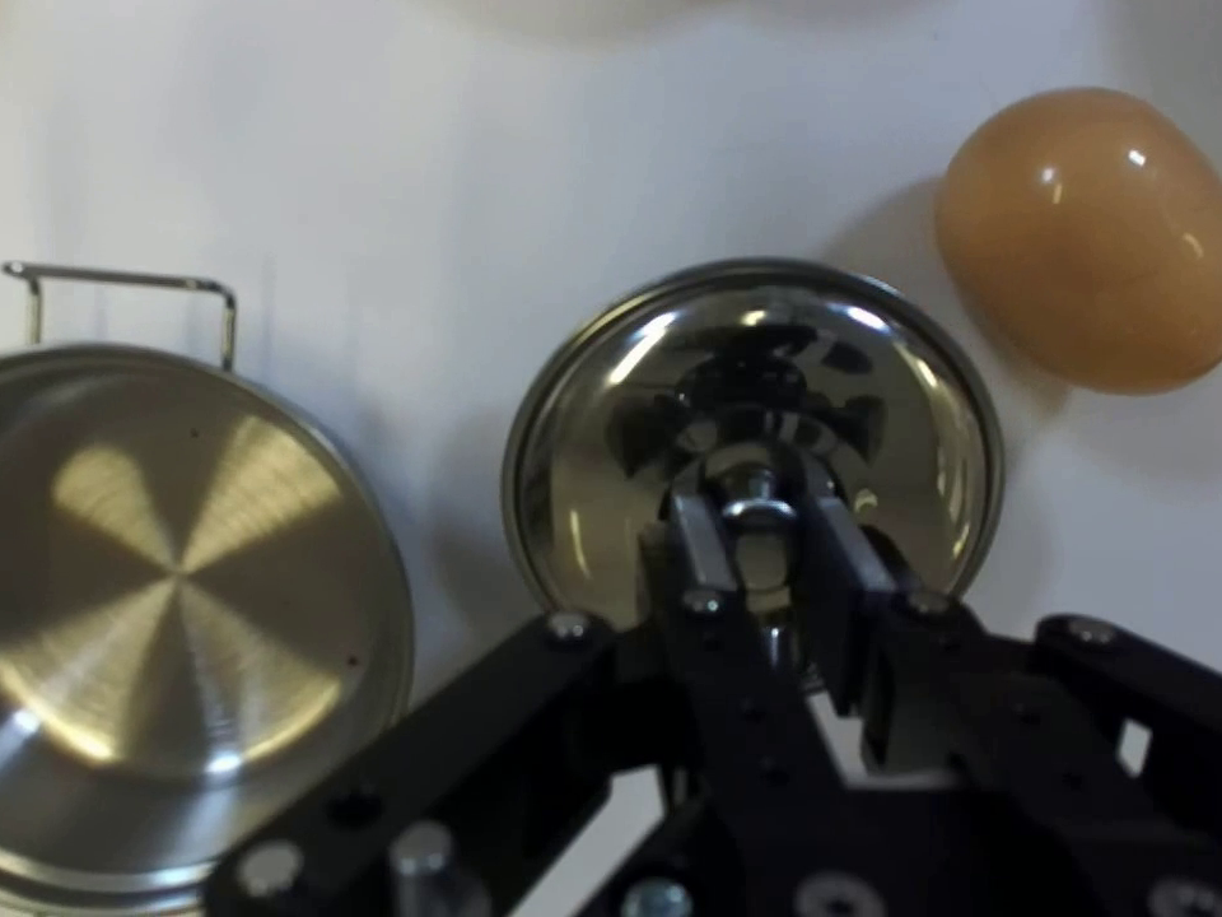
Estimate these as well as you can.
What is the direct line distance between the round silver lid @ (588, 433) and the brown egg @ (1097, 243)? Answer in cm. Roughly is fine. About 9 centimeters.
How wide must the gripper open to fit around the brown egg? Answer in cm. Roughly is fine. About 6 centimeters.
Find the distance between the round silver lid and the camera. Answer in cm. Roughly is fine. About 17 centimeters.
